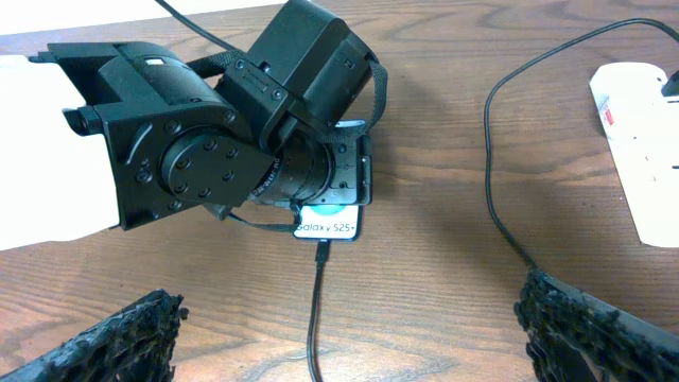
Judging from the image, how far is the charger @ (323, 252) from point (573, 315) (millimeters)? Return JSON.
Answer: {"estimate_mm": 307}
Is point (555, 367) farther from the camera than point (163, 283)? Return JSON.
Answer: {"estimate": false}
Range to the charger @ (323, 252) (millimeters)? Return JSON.
Answer: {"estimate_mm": 371}
Distance from camera: which is greater, point (450, 170) or point (38, 128)? Return JSON.
Answer: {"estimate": "point (450, 170)"}
